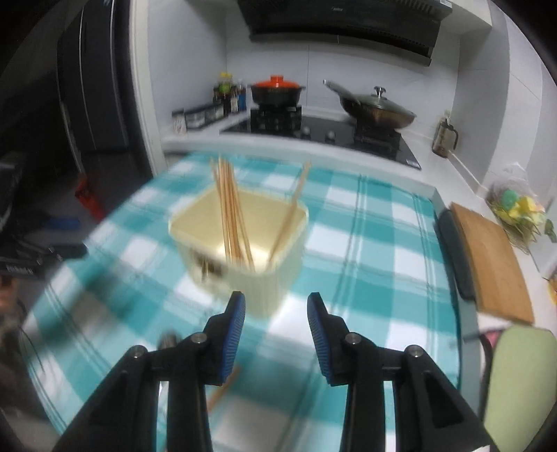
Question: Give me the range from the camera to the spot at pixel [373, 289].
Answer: 0.326m from the camera.

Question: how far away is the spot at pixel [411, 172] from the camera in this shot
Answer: 0.541m or so.

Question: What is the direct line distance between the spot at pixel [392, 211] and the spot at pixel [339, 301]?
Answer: Roughly 0.306m in a straight line.

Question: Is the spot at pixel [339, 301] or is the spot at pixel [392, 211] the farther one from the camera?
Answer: the spot at pixel [392, 211]

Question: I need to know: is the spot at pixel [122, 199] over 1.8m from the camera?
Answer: No

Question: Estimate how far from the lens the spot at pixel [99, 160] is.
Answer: The camera is 0.896m from the spot at pixel [99, 160].

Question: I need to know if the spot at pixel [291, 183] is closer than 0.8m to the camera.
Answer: Yes

